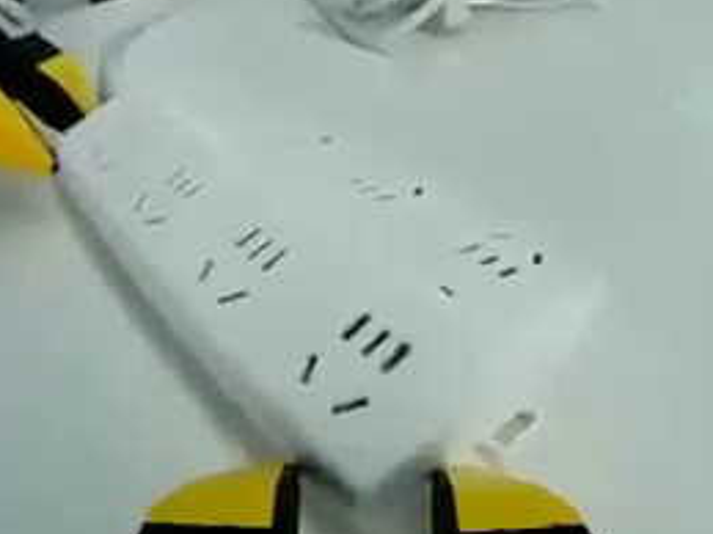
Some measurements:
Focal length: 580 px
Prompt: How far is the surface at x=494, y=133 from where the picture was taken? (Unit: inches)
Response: Maybe 9.8in.

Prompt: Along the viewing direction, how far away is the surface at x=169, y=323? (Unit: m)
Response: About 0.171m from the camera.

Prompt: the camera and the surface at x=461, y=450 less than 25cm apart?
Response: yes

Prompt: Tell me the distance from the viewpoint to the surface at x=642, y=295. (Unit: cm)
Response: The camera is 16.9cm from the surface at x=642, y=295.

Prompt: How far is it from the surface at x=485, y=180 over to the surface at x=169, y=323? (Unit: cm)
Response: Estimated: 13.0cm.

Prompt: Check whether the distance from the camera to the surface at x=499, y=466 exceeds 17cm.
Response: no

